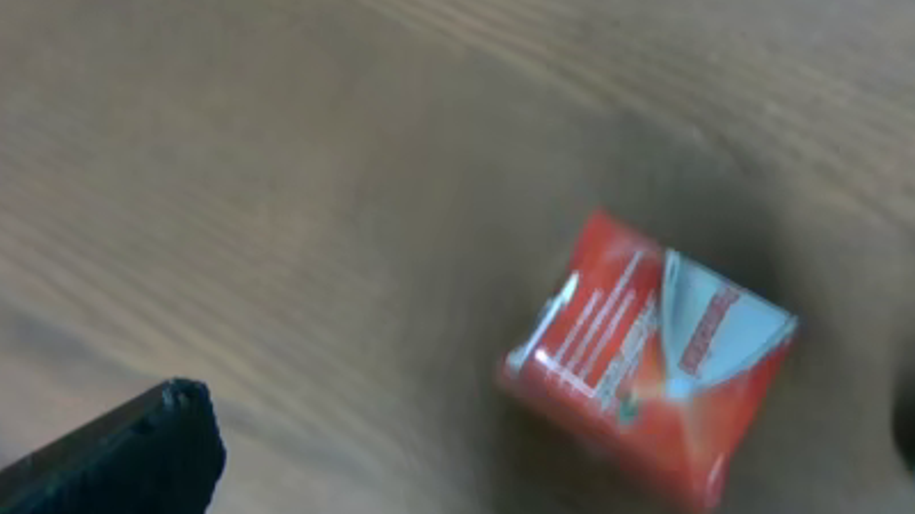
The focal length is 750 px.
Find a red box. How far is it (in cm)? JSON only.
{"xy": [650, 355], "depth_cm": 25.0}
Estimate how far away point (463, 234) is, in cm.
30.7
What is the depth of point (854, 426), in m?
0.273
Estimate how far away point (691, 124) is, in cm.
34.2
